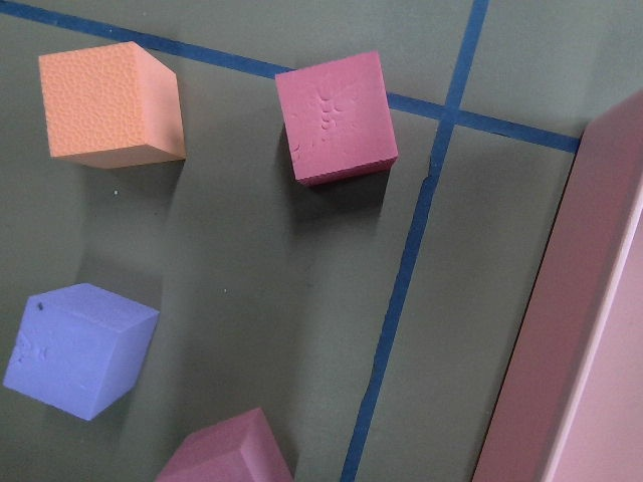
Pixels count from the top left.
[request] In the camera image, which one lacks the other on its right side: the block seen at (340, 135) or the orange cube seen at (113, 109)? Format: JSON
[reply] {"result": "the block"}
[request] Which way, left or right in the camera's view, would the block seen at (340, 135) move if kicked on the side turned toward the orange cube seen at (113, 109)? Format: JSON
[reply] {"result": "right"}
